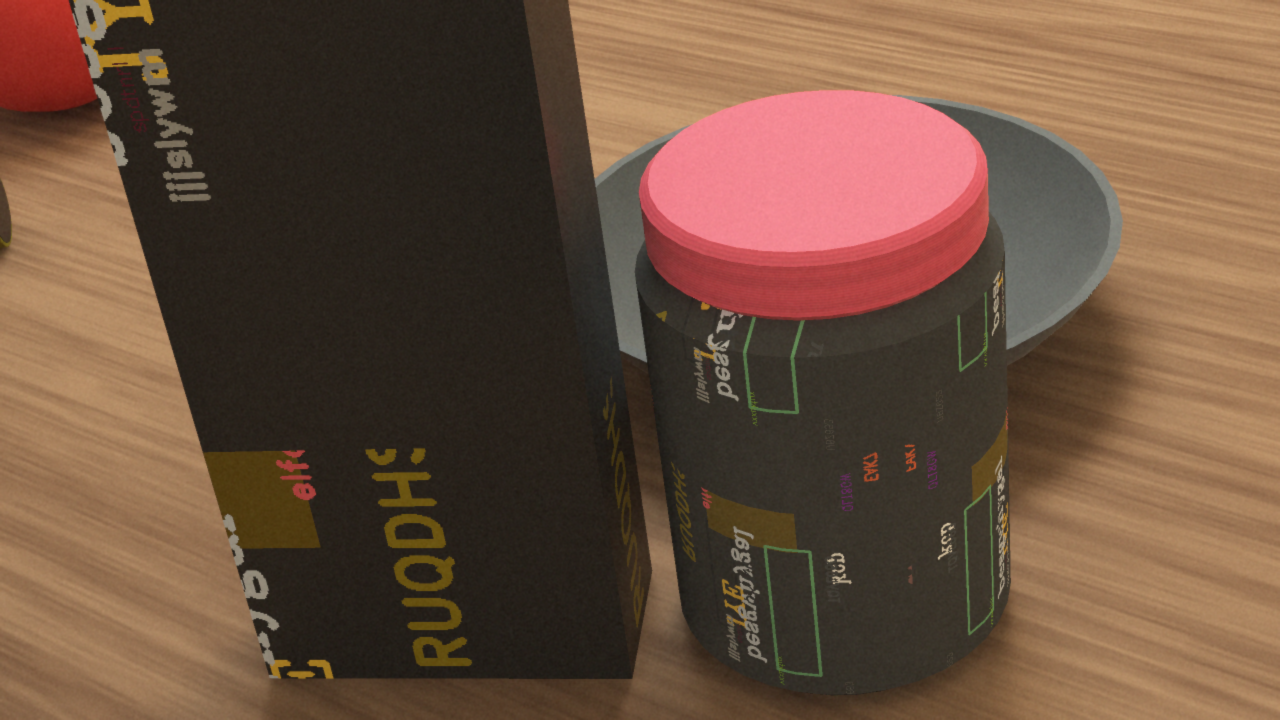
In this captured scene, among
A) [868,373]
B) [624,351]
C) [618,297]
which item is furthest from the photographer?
[618,297]

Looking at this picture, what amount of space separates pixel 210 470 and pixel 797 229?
0.137 metres

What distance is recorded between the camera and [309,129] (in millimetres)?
372

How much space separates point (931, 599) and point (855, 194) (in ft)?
0.289

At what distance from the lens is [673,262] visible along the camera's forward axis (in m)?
0.384

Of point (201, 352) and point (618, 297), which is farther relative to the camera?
point (618, 297)

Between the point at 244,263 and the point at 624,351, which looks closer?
the point at 244,263

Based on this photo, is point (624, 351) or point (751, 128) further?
point (624, 351)

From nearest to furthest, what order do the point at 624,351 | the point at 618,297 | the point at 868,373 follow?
the point at 868,373 → the point at 624,351 → the point at 618,297

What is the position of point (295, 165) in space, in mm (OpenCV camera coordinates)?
(-64, -36, 377)

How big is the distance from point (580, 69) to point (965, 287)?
0.337 m

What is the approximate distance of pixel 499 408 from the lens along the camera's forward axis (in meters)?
0.404

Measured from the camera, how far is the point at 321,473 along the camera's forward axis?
1.375 ft

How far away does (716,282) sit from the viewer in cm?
37.7

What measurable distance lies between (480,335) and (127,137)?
7.6cm

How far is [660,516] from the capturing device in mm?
489

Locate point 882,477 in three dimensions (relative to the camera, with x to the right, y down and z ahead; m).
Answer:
(0.047, 0.023, 0.391)

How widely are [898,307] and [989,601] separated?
8.3 centimetres

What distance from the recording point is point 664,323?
39.1 centimetres

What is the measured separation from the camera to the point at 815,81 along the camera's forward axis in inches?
26.41

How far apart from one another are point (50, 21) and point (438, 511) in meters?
0.330

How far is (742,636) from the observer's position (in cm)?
42.4

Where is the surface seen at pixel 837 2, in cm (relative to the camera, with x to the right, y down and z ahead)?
(7.1, -12.8, 72.0)
